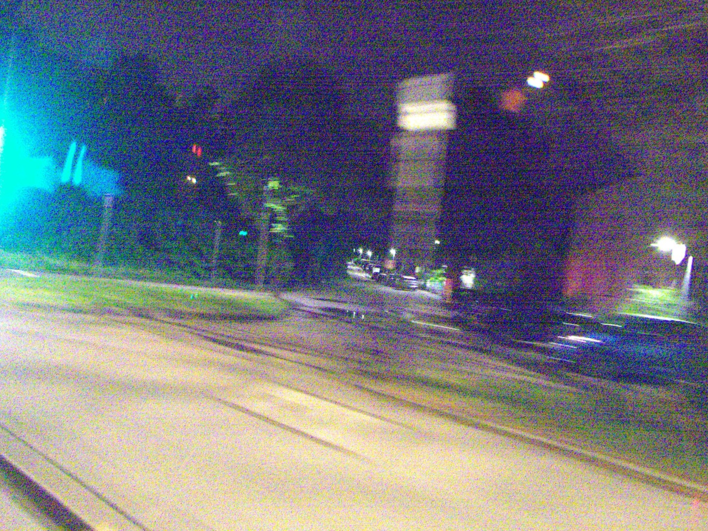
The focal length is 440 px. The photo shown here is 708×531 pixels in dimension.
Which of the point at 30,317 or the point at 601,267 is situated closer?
the point at 30,317

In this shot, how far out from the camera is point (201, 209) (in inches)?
1111

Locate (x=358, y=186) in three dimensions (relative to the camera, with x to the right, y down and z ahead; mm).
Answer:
(159, -2808, 16235)

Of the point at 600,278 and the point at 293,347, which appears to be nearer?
the point at 293,347

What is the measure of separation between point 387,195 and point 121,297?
1007 centimetres

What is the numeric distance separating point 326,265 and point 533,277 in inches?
1082

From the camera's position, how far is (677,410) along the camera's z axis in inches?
231

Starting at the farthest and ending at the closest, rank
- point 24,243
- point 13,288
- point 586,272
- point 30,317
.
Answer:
point 586,272
point 24,243
point 13,288
point 30,317

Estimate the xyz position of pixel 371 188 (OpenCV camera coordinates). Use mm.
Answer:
(669, -2813, 16696)

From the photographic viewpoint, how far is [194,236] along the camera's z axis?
2772 cm

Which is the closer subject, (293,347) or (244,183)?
(293,347)

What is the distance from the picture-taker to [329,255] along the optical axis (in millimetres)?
51891

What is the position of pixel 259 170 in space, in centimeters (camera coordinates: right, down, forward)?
(-323, -317, 1518)

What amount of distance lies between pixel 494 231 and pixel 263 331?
19.6 m

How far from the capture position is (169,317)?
385 inches

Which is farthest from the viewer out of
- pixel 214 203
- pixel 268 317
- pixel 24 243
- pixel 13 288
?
pixel 214 203

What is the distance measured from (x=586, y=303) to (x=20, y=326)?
78.6ft

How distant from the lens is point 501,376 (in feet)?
27.4

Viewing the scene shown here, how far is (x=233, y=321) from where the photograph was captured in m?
11.3

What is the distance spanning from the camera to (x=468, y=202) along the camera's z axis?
2771cm

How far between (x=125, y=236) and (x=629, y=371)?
86.8 feet

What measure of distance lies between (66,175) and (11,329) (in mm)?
23803

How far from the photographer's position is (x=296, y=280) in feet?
156
